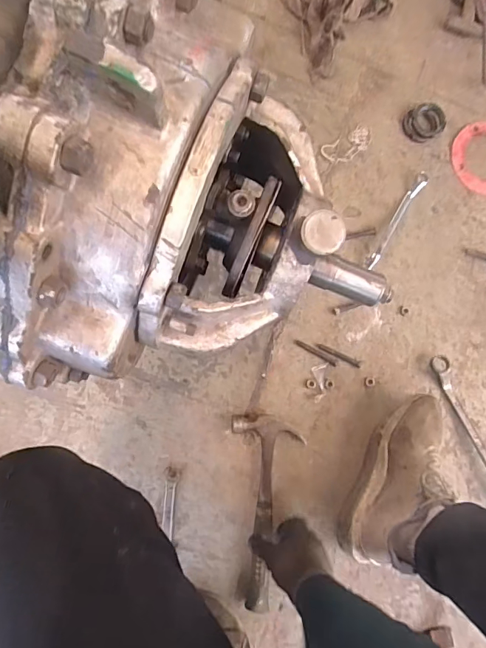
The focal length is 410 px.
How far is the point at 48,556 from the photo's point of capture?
33.8 cm

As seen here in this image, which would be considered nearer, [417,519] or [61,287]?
[61,287]

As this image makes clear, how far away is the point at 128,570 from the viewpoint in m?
0.375

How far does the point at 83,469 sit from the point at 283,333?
0.439 metres

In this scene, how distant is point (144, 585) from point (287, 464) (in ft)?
1.271

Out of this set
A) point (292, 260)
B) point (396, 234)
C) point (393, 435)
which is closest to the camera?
point (292, 260)

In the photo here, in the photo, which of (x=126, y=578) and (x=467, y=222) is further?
(x=467, y=222)

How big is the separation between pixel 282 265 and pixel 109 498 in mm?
289

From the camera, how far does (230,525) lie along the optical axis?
715 mm

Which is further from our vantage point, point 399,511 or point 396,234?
point 396,234

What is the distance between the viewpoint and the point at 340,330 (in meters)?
0.768

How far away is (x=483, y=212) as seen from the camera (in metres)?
0.826

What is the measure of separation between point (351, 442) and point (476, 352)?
303 millimetres

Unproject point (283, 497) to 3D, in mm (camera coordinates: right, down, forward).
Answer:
(71, 307, 723)

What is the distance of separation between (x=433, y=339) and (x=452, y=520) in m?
0.338

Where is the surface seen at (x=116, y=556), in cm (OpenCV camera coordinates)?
(-11.4, 21.1, 37.0)

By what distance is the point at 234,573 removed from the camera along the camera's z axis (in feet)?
2.321

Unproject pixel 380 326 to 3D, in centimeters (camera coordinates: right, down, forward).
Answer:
(26.0, 0.5, 77.8)

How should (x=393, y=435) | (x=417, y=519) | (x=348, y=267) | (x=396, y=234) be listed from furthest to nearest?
(x=396, y=234) > (x=393, y=435) > (x=417, y=519) > (x=348, y=267)

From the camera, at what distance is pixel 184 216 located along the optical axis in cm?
35.3

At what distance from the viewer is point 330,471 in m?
0.744

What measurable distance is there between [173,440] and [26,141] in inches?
21.13

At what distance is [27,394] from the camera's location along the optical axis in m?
0.693
